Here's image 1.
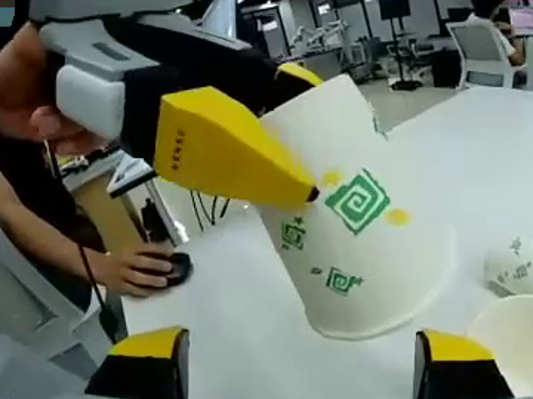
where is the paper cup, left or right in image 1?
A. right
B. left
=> A.
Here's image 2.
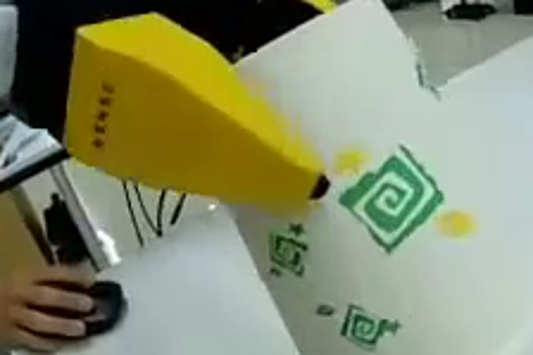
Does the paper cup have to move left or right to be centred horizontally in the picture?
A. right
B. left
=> B.
